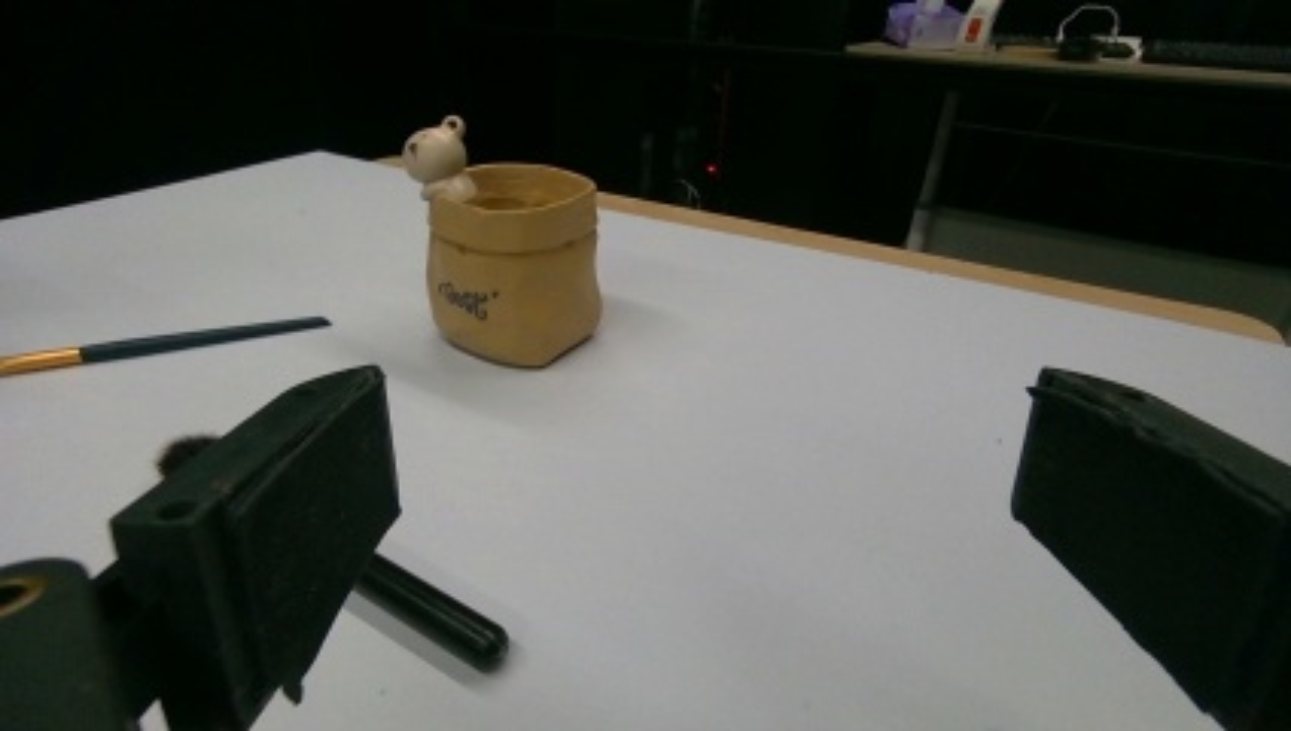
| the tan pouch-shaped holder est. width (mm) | 78 |
